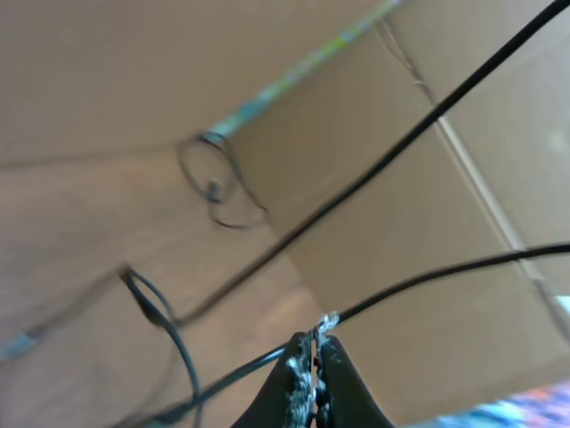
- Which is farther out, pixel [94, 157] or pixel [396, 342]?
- pixel [396, 342]
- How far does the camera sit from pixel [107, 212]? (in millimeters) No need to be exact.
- 562 mm
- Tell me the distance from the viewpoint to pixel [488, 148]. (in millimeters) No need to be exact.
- 696 mm
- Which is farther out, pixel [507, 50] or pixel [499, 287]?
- pixel [499, 287]
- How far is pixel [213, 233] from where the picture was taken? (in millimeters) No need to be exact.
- 718 mm
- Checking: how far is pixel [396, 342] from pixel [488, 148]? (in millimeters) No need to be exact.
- 473 mm
